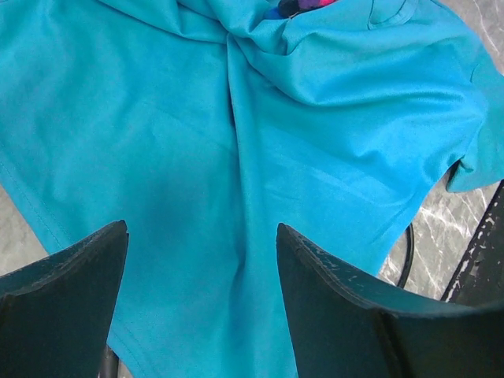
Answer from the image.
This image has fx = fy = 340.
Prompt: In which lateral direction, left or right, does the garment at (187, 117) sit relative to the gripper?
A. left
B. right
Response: A

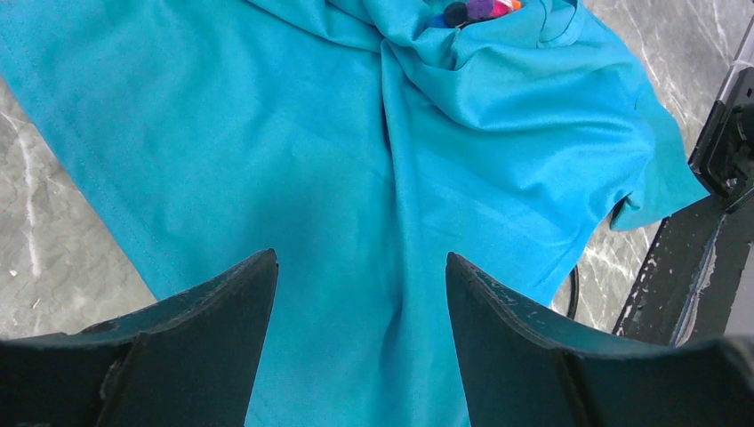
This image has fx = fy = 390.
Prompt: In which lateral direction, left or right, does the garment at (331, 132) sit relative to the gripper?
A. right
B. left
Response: B

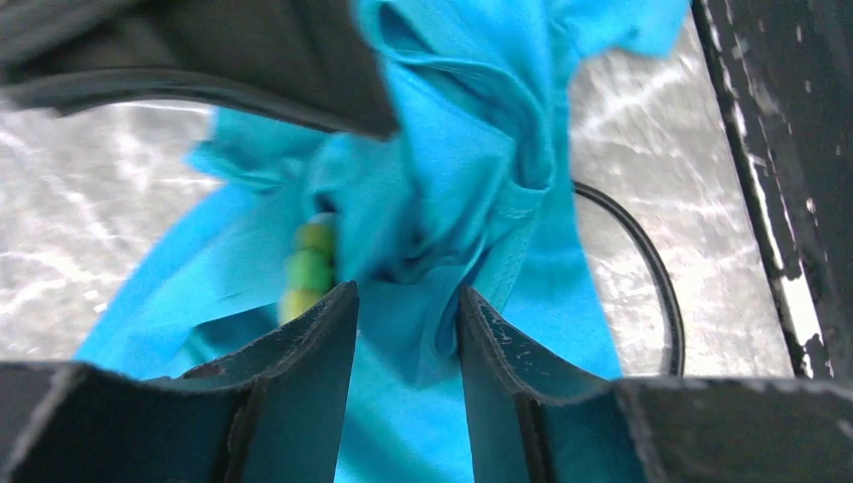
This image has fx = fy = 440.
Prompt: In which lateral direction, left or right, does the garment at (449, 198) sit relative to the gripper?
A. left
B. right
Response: B

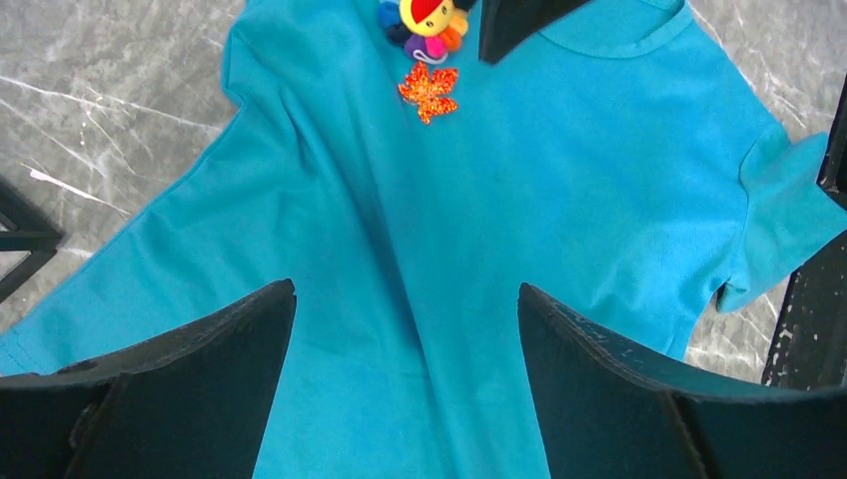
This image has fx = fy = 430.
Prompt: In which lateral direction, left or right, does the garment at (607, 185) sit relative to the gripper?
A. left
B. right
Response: B

